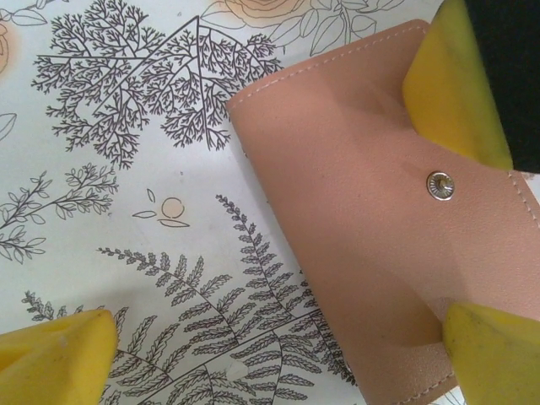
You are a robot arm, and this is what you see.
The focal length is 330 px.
> Depth to the point at [297, 359], please. (Unit: cm) A rough figure will do. Say it as you would aloud.
eleven centimetres
> Depth to the point at [429, 39], please. (Unit: cm) A rough figure will do. Say it as you would aloud.
seven centimetres
> Depth to the point at [137, 326], please. (Unit: cm) A rough figure will do. Say it as you would aloud.
eleven centimetres
> Depth to the point at [180, 202], please. (Unit: cm) A rough figure will do. Say it as you would aloud.
eleven centimetres
